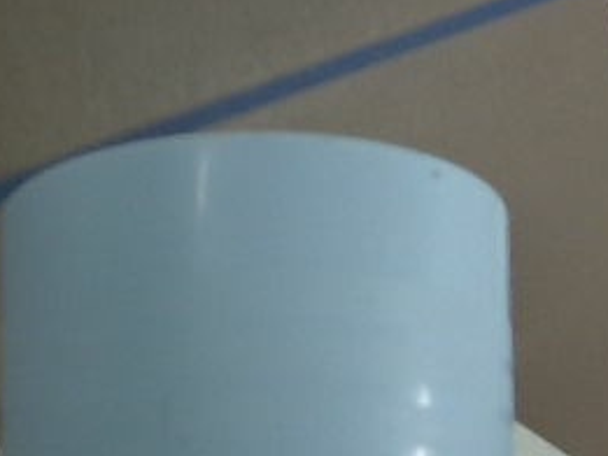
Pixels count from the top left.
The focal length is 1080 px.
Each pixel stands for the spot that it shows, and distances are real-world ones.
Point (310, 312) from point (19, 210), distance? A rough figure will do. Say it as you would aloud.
Forty millimetres

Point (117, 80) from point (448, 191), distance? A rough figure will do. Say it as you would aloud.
Three hundred fourteen millimetres

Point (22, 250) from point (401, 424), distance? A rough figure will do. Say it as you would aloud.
Forty-nine millimetres

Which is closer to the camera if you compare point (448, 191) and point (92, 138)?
Point (448, 191)

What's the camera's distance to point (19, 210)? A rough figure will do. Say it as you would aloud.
One hundred twenty-nine millimetres

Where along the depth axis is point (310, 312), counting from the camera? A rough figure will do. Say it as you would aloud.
One hundred twelve millimetres

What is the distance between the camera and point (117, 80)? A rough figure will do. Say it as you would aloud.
Four hundred twenty-one millimetres

